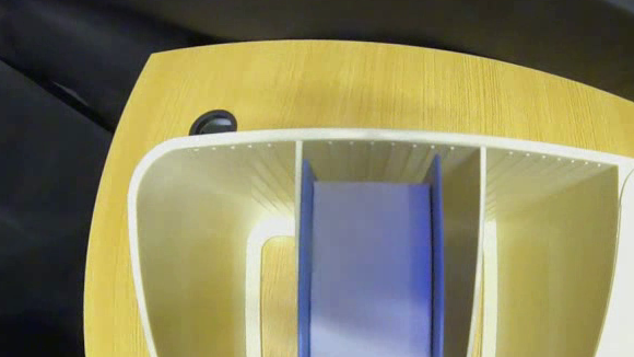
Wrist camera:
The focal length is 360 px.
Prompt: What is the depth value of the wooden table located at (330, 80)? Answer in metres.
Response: 0.397

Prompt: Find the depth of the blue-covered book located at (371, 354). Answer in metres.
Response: 0.089

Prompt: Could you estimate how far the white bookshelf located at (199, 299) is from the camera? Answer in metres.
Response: 0.212

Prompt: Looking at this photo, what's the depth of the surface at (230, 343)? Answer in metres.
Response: 0.251

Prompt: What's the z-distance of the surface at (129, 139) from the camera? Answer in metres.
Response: 0.410

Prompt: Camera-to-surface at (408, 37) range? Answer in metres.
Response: 0.387

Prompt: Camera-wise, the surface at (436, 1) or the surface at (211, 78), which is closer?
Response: surface at (436, 1)

